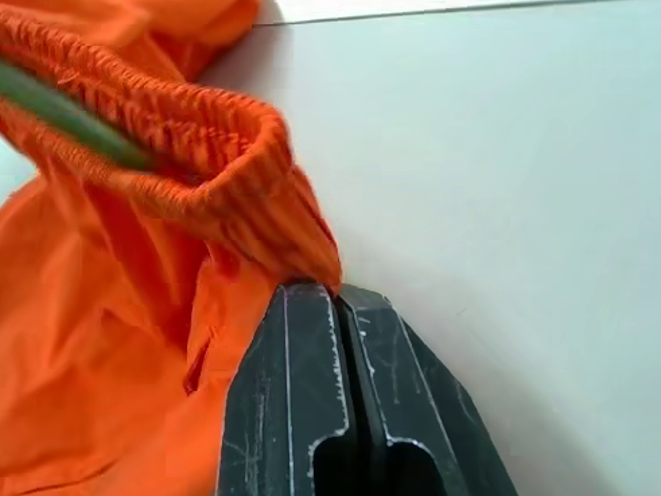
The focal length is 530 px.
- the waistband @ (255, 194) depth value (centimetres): 8
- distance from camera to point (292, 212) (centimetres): 8
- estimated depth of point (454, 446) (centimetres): 6
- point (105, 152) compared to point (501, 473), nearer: point (501, 473)
